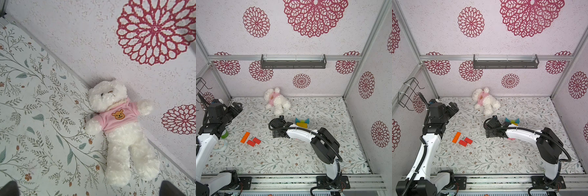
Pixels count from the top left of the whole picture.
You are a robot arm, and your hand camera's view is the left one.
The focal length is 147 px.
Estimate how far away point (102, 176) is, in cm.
43.1
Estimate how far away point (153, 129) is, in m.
0.658
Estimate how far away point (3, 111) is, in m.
0.338
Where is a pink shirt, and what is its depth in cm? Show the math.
Position in the image: (118, 121)
Edges: (101, 126), (136, 106)
Apparent size = √((136 - 101)² + (126 - 106)²) = 40 px
Physical size ≈ 12.5 cm
Distance = focal length · physical size / apparent size = 147 · 12.5 / 40 = 45.9 cm
